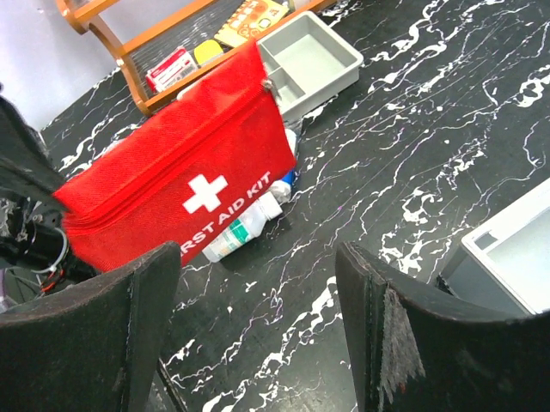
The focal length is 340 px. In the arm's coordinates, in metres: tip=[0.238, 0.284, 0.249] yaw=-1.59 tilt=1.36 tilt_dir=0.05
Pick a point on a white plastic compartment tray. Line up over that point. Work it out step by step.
White plastic compartment tray: pixel (509, 252)
Where the gripper would land: (329, 323)
Error right in the image ≈ 0.180 m
Error up in the image ≈ 0.054 m
Image right, in the arm's axes = (cos(yaw), sin(yaw)) = (cos(-1.59), sin(-1.59)) = (-0.019, -1.000)
Image up, in the arm's axes = (-sin(yaw), cos(yaw)) = (1.000, -0.019)
Move = error right * image right + error up * image up = 0.180 * (-0.019, -1.000) + 0.054 * (1.000, -0.019) = (0.051, -0.181) m
New position = tip + move = (0.238, 0.284) + (0.051, -0.181) = (0.289, 0.103) m
Distance to move = sqrt(0.051^2 + (-0.181)^2) = 0.188 m
Lined up before moving (within 0.02 m)? 0.188 >= 0.02, so no
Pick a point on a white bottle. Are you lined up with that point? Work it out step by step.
White bottle: pixel (247, 227)
Where the gripper would land: (329, 323)
Error right in the image ≈ -0.075 m
Error up in the image ≈ 0.099 m
Image right, in the arm's axes = (cos(yaw), sin(yaw)) = (cos(-1.59), sin(-1.59)) = (-0.019, -1.000)
Image up, in the arm's axes = (-sin(yaw), cos(yaw)) = (1.000, -0.019)
Move = error right * image right + error up * image up = -0.075 * (-0.019, -1.000) + 0.099 * (1.000, -0.019) = (0.100, 0.073) m
New position = tip + move = (0.238, 0.284) + (0.100, 0.073) = (0.338, 0.357) m
Distance to move = sqrt(0.100^2 + 0.073^2) = 0.124 m
Lined up (within 0.02 m)? 0.124 >= 0.02, so no
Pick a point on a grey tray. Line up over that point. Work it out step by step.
Grey tray: pixel (310, 63)
Where the gripper would land: (329, 323)
Error right in the image ≈ 0.006 m (measured parallel to the ground, though from here the point appears left of the landing spot)
Error up in the image ≈ 0.363 m
Image right, in the arm's axes = (cos(yaw), sin(yaw)) = (cos(-1.59), sin(-1.59)) = (-0.019, -1.000)
Image up, in the arm's axes = (-sin(yaw), cos(yaw)) = (1.000, -0.019)
Move = error right * image right + error up * image up = 0.006 * (-0.019, -1.000) + 0.363 * (1.000, -0.019) = (0.363, -0.013) m
New position = tip + move = (0.238, 0.284) + (0.363, -0.013) = (0.601, 0.271) m
Distance to move = sqrt(0.363^2 + (-0.013)^2) = 0.363 m
Lined up before moving (within 0.02 m)? 0.363 >= 0.02, so no
